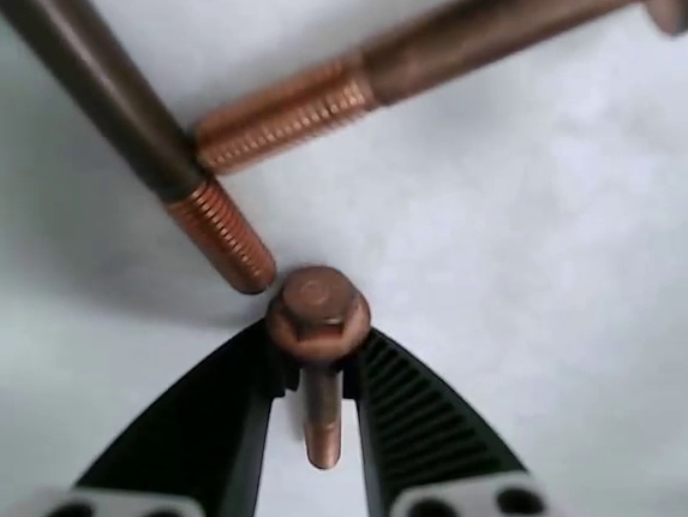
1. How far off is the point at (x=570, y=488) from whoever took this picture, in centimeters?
18.4
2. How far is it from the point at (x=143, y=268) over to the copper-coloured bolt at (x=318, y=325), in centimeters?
4.0
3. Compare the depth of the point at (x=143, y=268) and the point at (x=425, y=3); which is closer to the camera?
point at (x=425, y=3)
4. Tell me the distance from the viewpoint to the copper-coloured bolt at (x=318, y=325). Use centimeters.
10.7
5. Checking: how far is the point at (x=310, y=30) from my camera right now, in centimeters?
8.4
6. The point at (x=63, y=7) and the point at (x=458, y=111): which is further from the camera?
point at (x=458, y=111)
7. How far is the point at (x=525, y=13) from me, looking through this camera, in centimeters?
7.1
